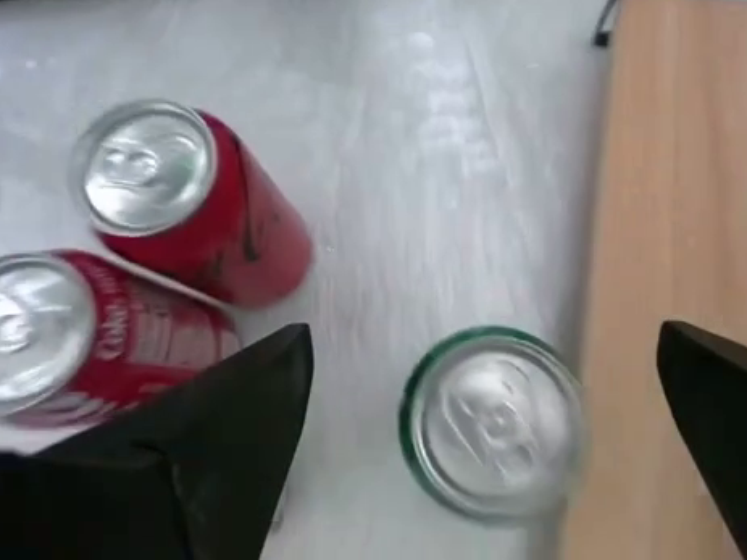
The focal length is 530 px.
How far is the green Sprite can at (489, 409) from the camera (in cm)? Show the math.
Real size ~ 5.9 cm
Endpoints: (478, 329), (505, 522)
Size in pixels = sqrt((505 - 478)**2 + (522 - 329)**2) = 195 px
Depth = focal length * real size / size in pixels = 530 * 5.9 / 195 = 16.0 cm
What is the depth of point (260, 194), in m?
0.22
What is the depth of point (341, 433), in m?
0.28
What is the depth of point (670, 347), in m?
0.10
